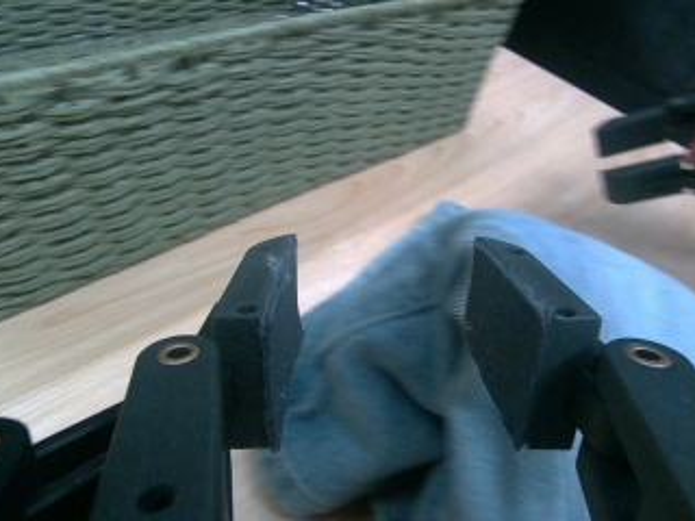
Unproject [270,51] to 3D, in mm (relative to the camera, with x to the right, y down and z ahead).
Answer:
(-38, -104, 232)

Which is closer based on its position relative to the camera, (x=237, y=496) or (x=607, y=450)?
(x=607, y=450)

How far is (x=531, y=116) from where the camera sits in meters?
0.45

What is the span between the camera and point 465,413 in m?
0.14

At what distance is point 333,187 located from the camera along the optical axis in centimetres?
33.8

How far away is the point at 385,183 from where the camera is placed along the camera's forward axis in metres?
0.35

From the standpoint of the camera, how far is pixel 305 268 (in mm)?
285

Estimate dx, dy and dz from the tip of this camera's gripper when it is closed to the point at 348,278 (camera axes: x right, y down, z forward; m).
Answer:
(-0.007, 0.003, 0.171)

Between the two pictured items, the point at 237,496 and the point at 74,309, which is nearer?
the point at 237,496

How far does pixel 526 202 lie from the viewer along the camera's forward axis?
0.36 meters

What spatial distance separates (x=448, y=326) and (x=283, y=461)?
8.8cm

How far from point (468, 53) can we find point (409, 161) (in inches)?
3.46

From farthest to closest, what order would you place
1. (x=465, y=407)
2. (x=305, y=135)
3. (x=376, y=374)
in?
(x=305, y=135) → (x=376, y=374) → (x=465, y=407)

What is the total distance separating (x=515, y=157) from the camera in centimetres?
40.0

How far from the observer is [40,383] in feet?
0.71

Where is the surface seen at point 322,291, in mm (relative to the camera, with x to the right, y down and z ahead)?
(-15, 18, 275)

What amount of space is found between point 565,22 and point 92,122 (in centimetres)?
133.3

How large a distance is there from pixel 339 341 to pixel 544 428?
9.9 cm

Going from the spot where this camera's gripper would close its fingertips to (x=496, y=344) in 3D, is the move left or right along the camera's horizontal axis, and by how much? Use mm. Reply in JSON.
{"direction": "right", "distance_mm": 21}

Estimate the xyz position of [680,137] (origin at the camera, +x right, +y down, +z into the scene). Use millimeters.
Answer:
(209, -77, 296)

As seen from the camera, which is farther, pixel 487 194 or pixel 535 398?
pixel 487 194

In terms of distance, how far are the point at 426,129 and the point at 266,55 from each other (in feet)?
0.57

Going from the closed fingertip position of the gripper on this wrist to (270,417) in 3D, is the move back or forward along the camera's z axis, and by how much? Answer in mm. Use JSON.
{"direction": "back", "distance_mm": 33}

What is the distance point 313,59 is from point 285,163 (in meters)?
0.07

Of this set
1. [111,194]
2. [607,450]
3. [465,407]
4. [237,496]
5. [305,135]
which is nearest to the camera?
[607,450]

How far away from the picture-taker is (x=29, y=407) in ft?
0.68

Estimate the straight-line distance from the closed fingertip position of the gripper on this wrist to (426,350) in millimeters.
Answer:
55
